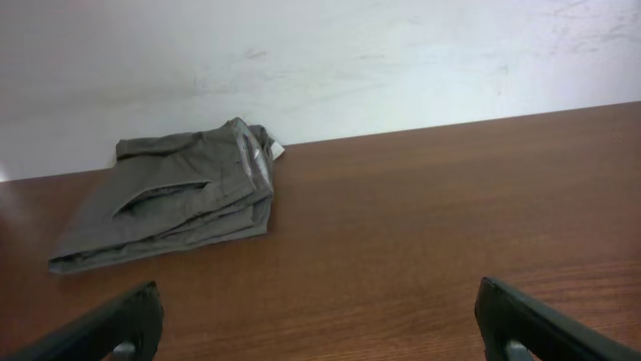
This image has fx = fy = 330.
viewer distance to the grey cloth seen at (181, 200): 41.5 cm
the grey cloth sideways correction: 17.8 cm to the left
